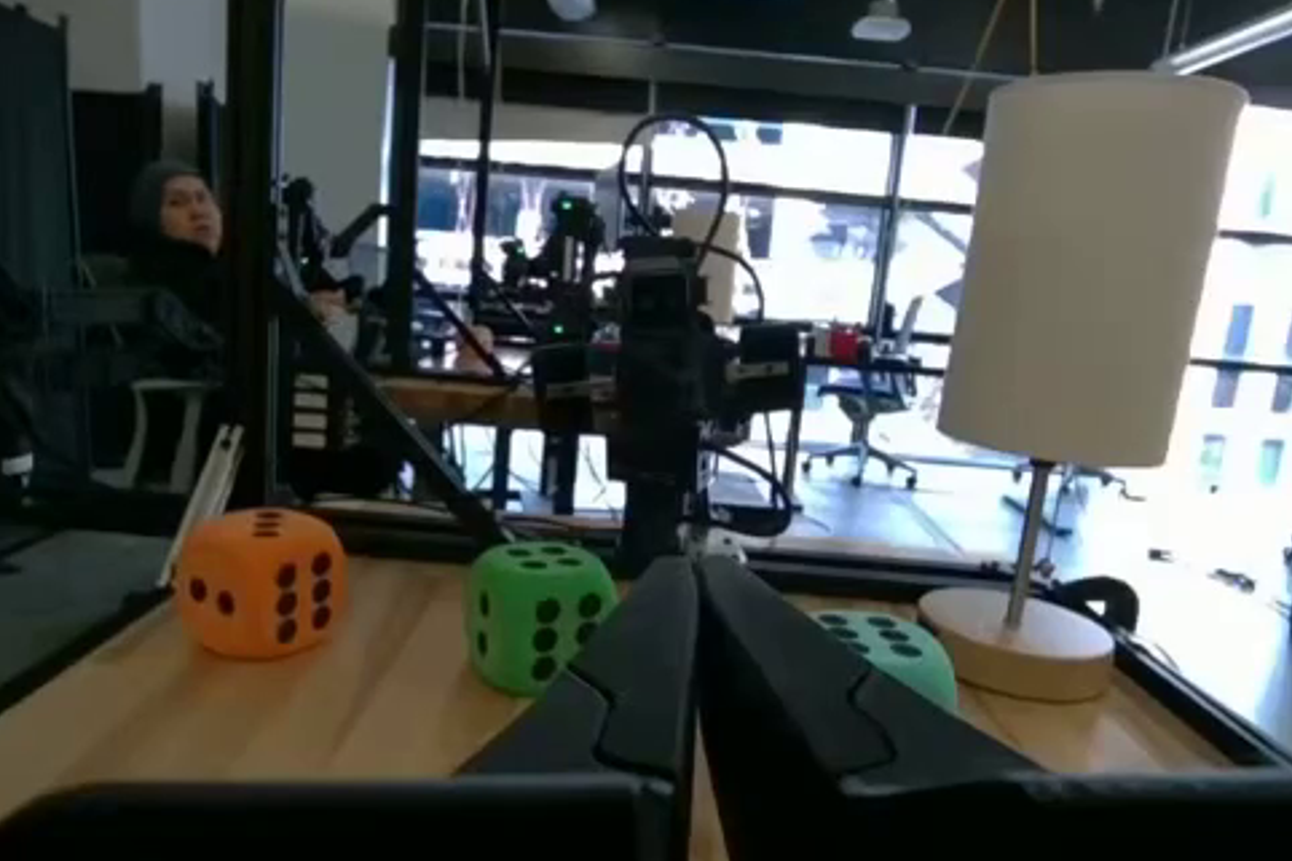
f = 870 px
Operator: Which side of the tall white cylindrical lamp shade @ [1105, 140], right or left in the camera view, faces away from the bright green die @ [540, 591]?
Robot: Right.
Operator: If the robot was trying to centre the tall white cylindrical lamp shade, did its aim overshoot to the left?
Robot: Yes.
